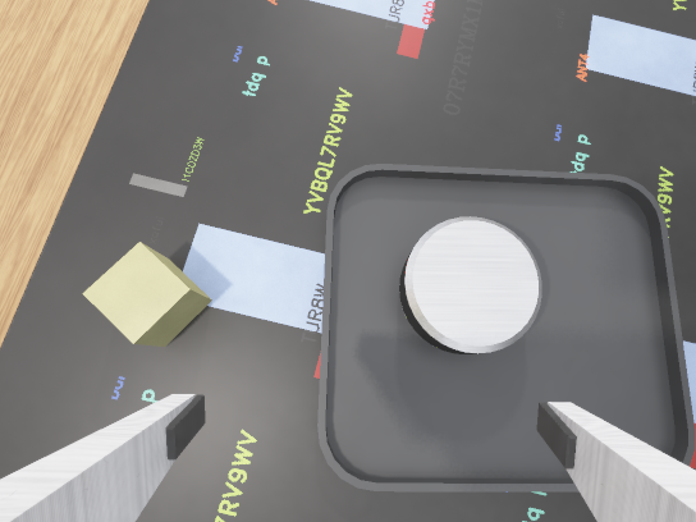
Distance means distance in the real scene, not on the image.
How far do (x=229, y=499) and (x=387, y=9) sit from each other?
0.370 metres

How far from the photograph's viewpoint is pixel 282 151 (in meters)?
0.308

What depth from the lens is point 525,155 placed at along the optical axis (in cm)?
31.0

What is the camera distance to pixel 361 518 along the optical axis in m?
0.250

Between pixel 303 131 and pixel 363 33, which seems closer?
pixel 303 131

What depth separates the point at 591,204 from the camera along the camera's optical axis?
0.297m

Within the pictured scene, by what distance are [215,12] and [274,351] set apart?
0.264 metres

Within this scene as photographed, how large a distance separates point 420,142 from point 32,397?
0.305 meters

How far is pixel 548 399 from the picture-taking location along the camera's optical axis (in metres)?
0.264

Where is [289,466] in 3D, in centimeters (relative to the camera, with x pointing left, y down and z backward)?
(3.6, 12.7, -25.7)

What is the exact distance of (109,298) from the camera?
24.0 cm

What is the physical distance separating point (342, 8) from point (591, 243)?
0.864 feet

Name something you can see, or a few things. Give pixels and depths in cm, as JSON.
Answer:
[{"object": "tray", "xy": [489, 402], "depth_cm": 26.3}, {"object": "block", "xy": [147, 297], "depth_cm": 24.0}, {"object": "can", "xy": [470, 287], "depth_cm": 24.6}]

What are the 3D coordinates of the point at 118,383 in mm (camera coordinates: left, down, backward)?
(144, 77, -268)

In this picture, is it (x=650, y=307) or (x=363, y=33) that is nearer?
(x=650, y=307)

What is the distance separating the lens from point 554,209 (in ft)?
0.972

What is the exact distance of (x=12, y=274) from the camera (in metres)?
1.059
